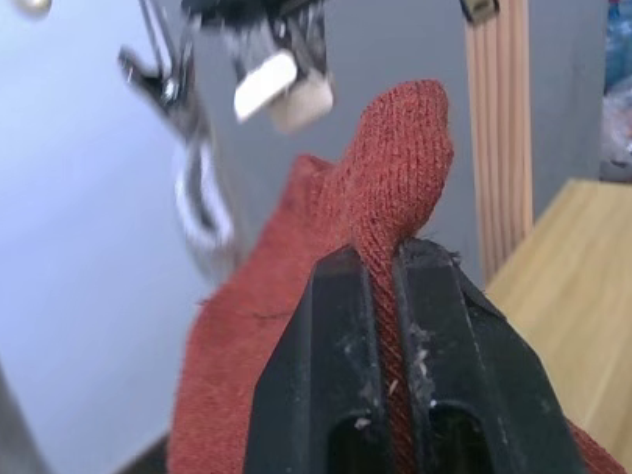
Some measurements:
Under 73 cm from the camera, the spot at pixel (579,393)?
yes

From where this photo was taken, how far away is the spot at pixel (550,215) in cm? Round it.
51 cm

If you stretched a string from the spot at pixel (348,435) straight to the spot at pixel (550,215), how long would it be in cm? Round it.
48 cm

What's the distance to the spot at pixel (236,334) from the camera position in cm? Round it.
14 cm

